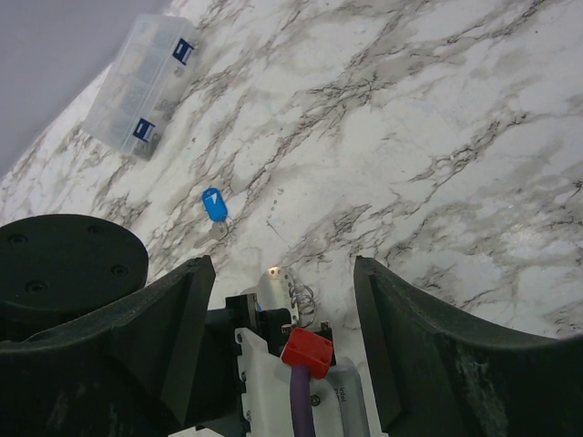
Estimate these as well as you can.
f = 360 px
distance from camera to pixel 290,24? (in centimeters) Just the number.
43.2
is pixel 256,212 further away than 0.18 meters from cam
Yes.
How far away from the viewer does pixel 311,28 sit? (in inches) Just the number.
16.3
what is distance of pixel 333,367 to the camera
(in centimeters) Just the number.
15.4
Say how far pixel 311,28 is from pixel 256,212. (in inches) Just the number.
8.9
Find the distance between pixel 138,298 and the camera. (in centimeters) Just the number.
10.0
